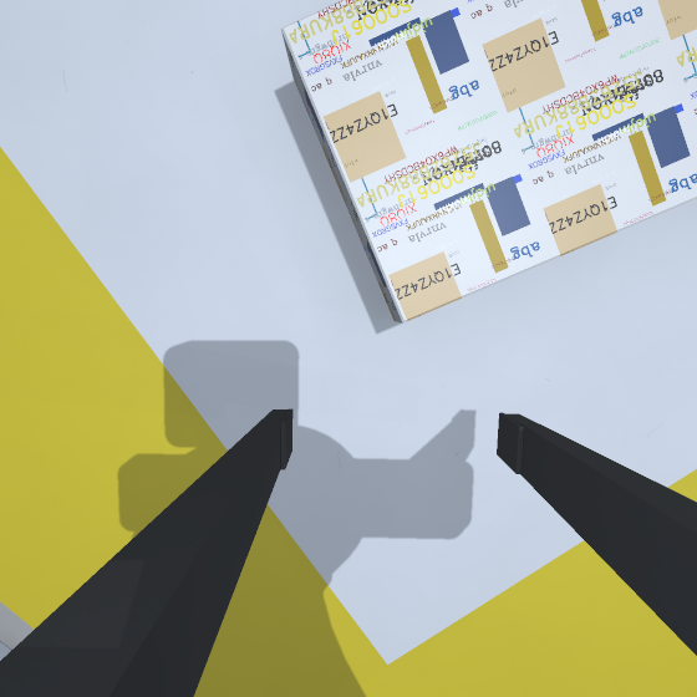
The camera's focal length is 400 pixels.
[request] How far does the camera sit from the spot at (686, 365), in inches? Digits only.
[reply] 7.1
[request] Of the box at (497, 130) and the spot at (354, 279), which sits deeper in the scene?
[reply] spot at (354, 279)
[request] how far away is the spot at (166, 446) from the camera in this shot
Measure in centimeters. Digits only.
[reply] 18.7
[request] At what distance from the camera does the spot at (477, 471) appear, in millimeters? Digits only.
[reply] 186
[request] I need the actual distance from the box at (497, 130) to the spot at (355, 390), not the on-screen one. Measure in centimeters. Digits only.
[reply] 11.5
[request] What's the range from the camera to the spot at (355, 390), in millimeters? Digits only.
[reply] 183
